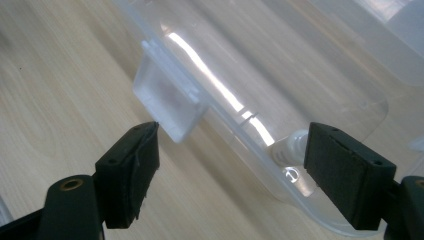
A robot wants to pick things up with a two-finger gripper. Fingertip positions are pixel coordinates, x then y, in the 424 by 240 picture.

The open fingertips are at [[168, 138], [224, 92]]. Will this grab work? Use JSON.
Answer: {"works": true}

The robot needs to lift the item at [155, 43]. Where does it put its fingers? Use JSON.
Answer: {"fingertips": [[126, 85], [180, 42]]}

